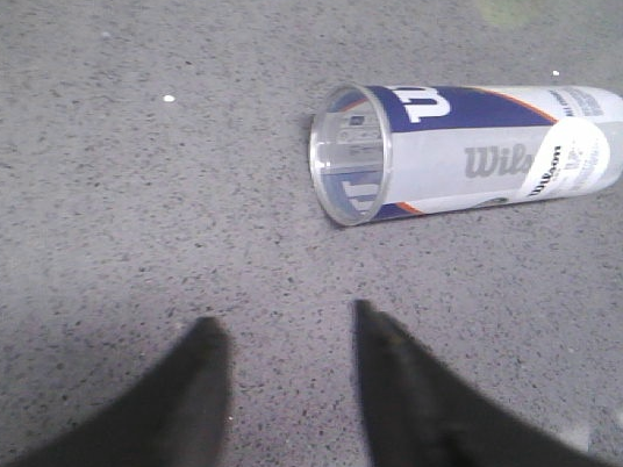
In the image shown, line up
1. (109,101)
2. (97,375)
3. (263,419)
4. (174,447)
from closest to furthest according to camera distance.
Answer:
(174,447) → (97,375) → (263,419) → (109,101)

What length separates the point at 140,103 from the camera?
0.32 meters

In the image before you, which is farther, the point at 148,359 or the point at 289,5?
the point at 289,5

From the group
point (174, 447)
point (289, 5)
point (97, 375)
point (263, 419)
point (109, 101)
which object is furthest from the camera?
point (289, 5)

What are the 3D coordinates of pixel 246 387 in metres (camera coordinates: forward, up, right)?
(0.278, -0.075, -0.031)

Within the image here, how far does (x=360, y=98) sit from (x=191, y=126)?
10.0cm

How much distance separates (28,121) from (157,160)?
66 millimetres

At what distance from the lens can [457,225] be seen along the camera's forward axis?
375 mm

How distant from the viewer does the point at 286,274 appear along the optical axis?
1.020 feet

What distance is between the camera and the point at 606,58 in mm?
531

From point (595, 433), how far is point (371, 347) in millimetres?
301

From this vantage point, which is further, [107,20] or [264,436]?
[107,20]

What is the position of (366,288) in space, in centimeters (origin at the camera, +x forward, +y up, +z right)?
(32.8, -3.2, 3.1)

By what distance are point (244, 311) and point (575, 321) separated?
0.23 metres

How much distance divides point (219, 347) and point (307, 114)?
0.900 feet

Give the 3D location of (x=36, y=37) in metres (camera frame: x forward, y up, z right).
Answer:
(0.306, 0.107, -0.150)

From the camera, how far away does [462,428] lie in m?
0.08

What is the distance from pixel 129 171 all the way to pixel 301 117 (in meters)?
0.12

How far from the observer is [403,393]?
94 millimetres

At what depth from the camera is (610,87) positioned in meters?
0.51

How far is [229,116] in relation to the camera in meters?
0.34

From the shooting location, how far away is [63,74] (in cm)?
30.4

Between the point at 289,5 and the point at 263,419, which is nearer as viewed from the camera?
the point at 263,419
